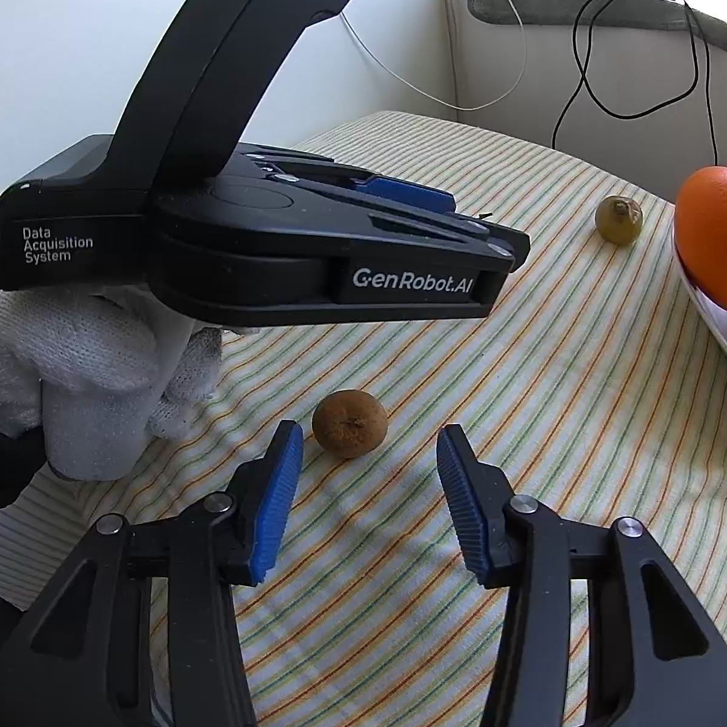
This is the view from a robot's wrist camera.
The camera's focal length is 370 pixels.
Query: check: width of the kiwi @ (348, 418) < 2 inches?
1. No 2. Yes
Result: 2.
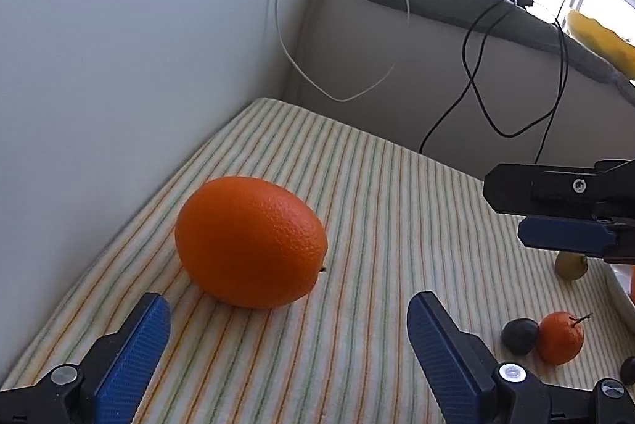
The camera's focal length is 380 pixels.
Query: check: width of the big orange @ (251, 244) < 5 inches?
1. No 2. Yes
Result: 2.
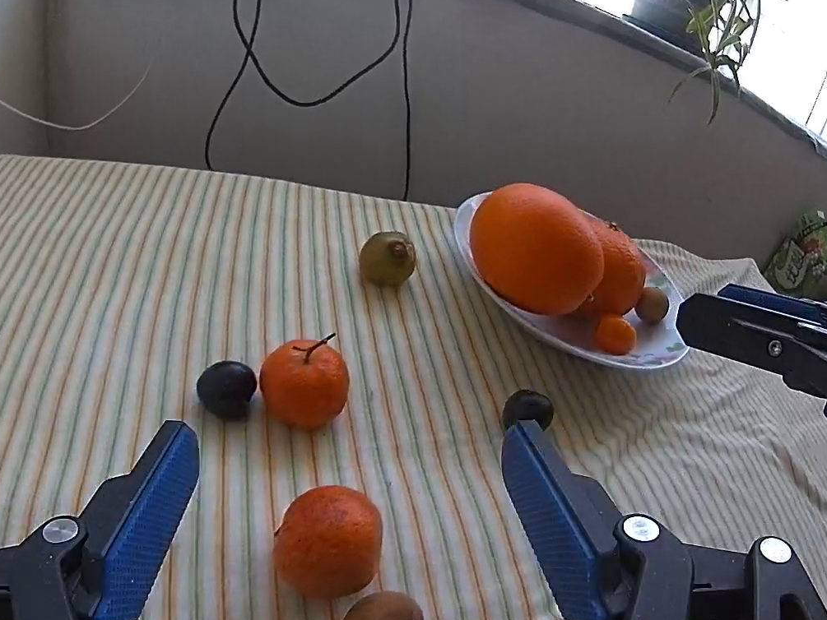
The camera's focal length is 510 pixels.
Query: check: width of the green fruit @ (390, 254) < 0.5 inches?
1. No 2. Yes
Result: 1.
